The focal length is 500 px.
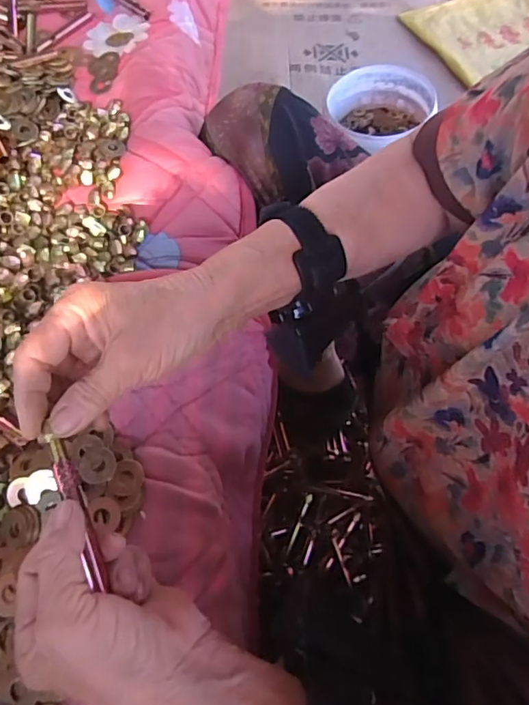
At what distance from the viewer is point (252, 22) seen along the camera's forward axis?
4.390 feet

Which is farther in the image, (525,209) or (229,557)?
(229,557)

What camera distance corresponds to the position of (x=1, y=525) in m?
0.33

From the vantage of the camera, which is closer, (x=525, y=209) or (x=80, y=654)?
(x=80, y=654)

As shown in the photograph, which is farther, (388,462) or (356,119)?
(356,119)

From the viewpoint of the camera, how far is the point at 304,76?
4.256 feet

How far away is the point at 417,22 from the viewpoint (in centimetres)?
139.1

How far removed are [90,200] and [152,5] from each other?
0.30 metres

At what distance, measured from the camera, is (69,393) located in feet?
0.88

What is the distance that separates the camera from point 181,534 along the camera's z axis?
33.6 cm

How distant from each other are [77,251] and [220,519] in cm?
24.8

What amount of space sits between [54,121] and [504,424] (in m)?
0.49

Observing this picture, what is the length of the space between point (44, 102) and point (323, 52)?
1.08 m

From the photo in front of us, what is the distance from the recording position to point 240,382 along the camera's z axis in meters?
0.42

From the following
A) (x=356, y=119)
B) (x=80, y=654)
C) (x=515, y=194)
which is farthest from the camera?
(x=356, y=119)

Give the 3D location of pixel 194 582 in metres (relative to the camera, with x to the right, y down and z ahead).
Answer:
(-0.046, 0.142, 0.324)

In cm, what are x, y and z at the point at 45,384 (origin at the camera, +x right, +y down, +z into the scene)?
(-12.0, 1.6, 26.5)

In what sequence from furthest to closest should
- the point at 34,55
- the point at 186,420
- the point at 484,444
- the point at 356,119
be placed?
the point at 356,119 → the point at 34,55 → the point at 186,420 → the point at 484,444

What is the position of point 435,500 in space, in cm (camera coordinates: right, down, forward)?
(11.9, 10.2, 37.4)

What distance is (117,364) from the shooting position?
258 millimetres

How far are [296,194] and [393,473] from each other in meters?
0.27

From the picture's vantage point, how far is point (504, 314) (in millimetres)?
286

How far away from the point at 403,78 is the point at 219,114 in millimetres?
721
